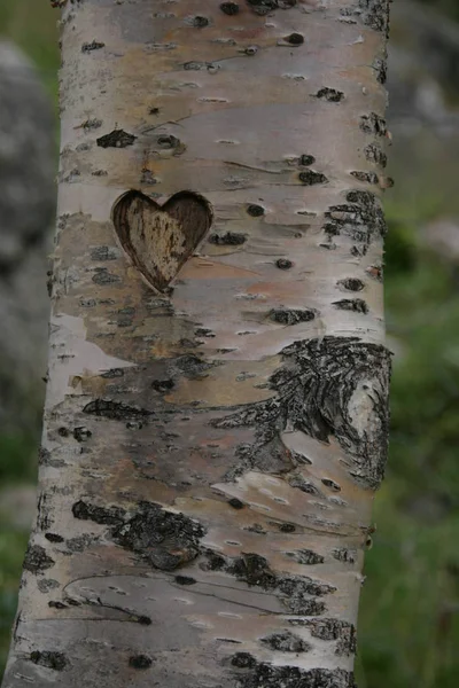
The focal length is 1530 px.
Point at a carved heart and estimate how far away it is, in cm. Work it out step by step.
Position in the image: (161, 232)
Opposite edges: (125, 250), (209, 208)
Size in the image = sqrt((209 - 125)^2 + (250 - 208)^2) = 94 px
True size ≈ 7.5 cm
Depth = focal length * true size / size in the image = 1530 * 7.5 / 94 = 122.1 cm
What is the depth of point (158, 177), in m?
1.210
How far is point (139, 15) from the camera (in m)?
1.217
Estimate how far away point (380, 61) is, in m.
1.274
